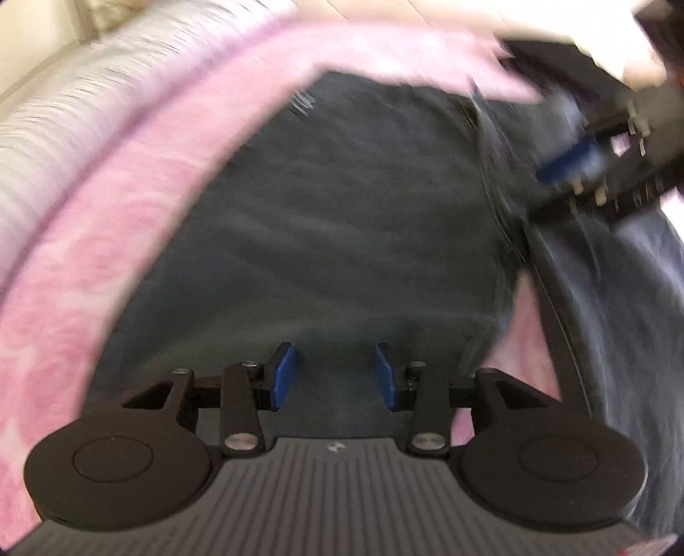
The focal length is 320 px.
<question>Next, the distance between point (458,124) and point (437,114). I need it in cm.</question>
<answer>Approx. 2.4 centimeters.</answer>
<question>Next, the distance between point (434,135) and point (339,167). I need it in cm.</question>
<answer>Approx. 9.5 centimeters.</answer>
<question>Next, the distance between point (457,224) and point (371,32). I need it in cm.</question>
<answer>Approx. 51.4 centimeters.</answer>
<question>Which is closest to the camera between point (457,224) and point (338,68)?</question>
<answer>Point (457,224).</answer>
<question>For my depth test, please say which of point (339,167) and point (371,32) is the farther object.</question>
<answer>Point (371,32).</answer>
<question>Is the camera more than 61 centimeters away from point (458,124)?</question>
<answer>Nope.</answer>
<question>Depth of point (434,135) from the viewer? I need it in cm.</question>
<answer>Approx. 25.4 centimeters.</answer>
